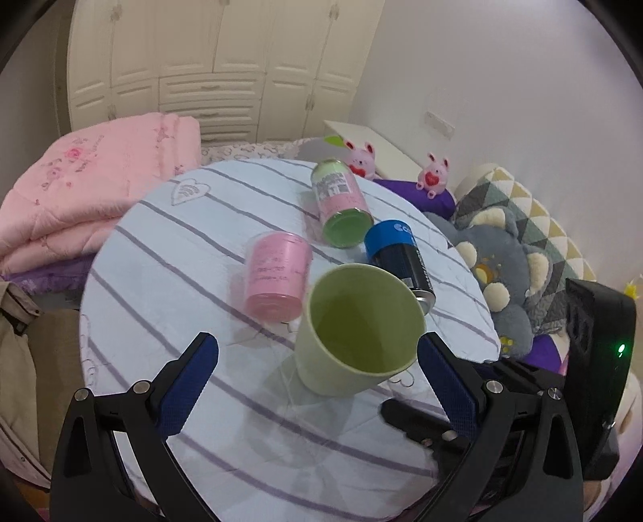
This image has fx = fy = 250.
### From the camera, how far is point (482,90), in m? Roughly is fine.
0.80 m from the camera.

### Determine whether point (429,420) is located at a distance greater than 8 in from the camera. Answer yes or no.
no

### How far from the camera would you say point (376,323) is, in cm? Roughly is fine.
Approximately 19 cm.

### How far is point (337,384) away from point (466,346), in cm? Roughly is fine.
Roughly 21 cm in a straight line.

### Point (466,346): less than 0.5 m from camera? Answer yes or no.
yes

